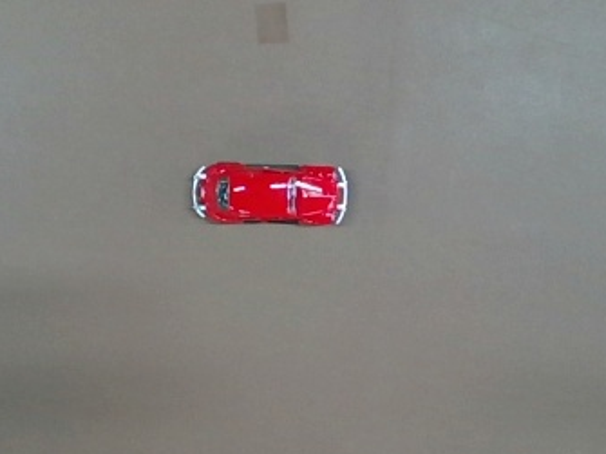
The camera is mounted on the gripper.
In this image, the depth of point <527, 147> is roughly 559mm.
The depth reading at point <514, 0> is 549mm.
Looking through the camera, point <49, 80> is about 533mm away.
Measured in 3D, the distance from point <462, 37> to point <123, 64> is 259mm.
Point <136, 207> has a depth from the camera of 546mm.
